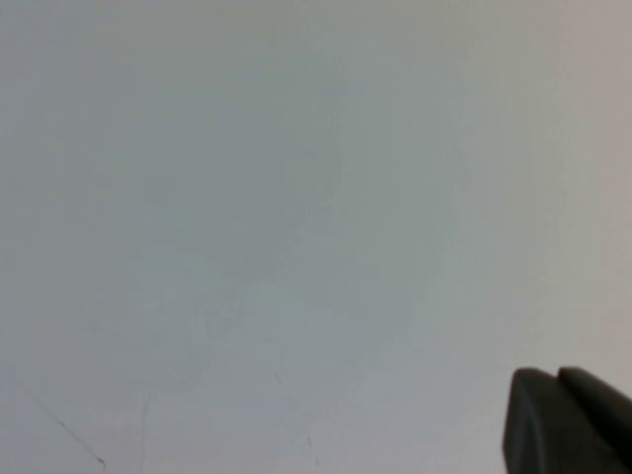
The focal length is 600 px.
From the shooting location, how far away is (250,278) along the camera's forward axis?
51.9 cm

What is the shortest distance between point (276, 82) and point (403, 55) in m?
0.107

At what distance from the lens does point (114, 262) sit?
1.696 ft

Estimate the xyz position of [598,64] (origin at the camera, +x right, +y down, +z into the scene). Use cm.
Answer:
(23.7, -15.4, 50.3)

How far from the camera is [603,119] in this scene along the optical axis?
0.509m

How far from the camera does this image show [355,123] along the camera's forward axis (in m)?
0.506

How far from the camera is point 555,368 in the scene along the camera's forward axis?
533mm

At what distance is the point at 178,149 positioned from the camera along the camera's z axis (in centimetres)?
50.7

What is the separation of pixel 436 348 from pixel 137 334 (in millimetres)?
262

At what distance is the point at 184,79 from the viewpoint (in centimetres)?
49.7

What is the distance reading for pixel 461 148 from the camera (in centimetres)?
50.9

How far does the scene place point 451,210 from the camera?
514mm

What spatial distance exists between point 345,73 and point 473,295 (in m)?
0.219

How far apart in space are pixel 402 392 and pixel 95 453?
0.276 meters

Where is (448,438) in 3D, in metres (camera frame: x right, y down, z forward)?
(0.119, 0.167, 0.534)

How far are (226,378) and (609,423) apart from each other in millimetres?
460

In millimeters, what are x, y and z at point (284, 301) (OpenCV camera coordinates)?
(-25, 45, 521)

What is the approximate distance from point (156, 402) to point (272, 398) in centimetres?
10.2
